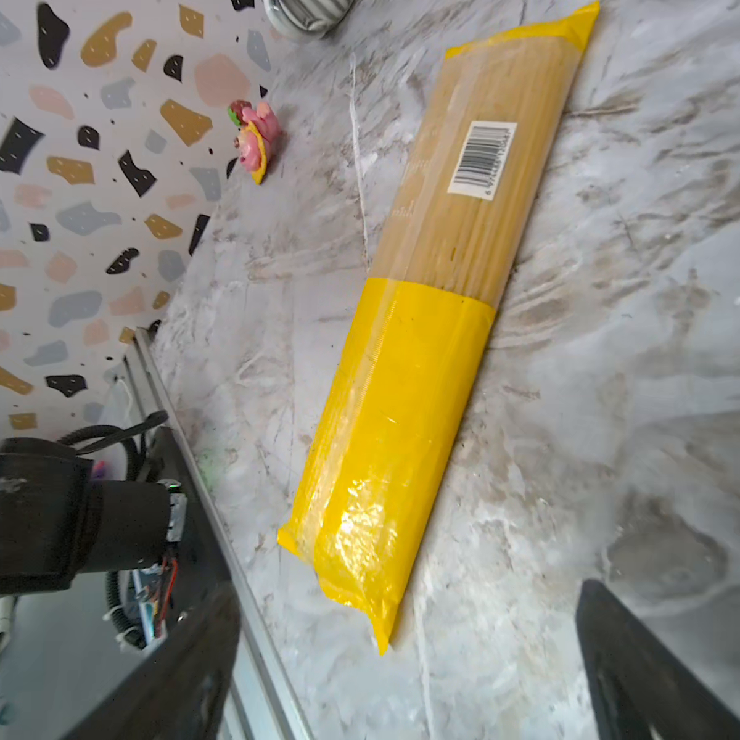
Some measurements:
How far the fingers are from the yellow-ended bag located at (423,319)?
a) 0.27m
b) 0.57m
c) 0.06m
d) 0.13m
d)
